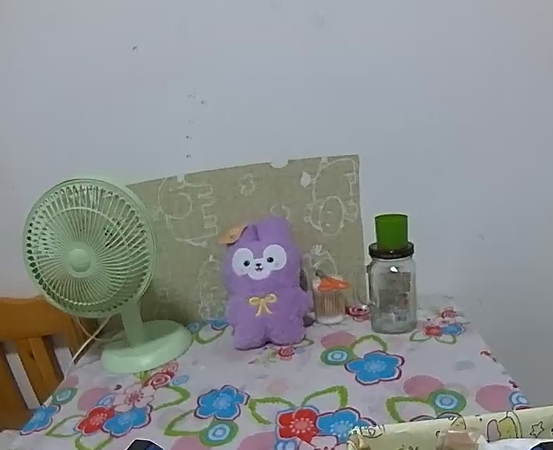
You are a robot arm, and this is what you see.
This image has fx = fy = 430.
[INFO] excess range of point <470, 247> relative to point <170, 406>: 22.3 centimeters
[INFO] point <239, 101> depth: 75.4 centimeters
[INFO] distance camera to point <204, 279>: 82.1 centimeters
